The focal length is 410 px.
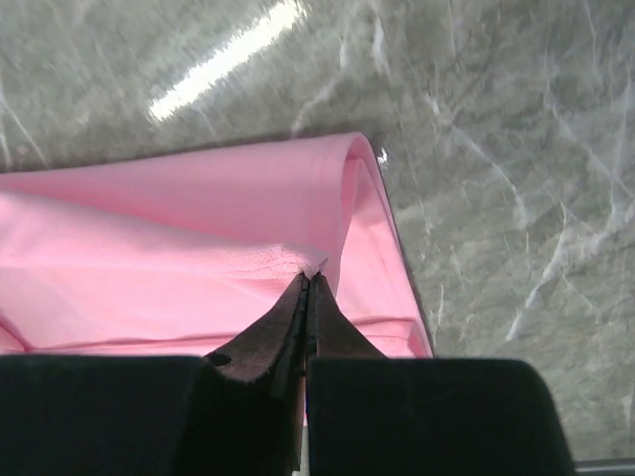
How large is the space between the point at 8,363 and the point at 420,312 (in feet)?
0.789

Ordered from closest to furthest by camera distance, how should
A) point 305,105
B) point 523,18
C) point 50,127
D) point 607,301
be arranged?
1. point 523,18
2. point 305,105
3. point 607,301
4. point 50,127

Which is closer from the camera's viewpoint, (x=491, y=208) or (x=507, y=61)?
(x=507, y=61)

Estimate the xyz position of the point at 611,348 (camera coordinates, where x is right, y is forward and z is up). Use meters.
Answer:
(0.171, 0.235, -0.065)

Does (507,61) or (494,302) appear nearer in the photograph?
(507,61)

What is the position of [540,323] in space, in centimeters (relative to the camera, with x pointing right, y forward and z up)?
(13.0, 23.7, -5.0)

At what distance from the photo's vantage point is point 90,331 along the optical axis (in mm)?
333

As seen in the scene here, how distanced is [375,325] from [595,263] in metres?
0.128

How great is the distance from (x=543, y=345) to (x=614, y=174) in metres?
0.115

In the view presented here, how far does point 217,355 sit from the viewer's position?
77mm

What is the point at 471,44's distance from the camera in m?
0.165

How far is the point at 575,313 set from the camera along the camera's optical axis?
0.744 ft

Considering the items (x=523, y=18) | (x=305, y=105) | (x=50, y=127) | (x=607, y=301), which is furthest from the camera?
(x=50, y=127)

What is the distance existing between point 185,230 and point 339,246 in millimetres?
93

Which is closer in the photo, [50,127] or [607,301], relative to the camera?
[607,301]

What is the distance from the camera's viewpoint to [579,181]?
0.607 feet

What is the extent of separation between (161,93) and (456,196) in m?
0.160

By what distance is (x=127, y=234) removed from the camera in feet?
0.813

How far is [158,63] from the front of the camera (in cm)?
20.3

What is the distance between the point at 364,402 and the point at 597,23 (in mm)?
182

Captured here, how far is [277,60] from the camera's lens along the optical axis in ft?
0.616

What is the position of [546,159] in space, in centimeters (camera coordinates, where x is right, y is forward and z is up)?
(10.4, 18.3, 3.6)

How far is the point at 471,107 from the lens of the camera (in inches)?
7.03
